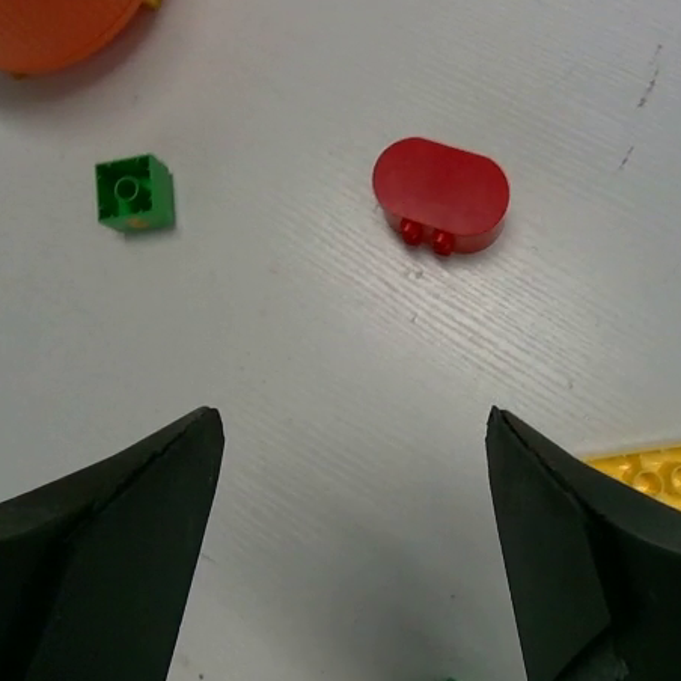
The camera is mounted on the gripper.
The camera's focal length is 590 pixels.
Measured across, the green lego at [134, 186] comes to 3.7 centimeters.
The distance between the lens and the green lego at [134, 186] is 30.5 centimeters.
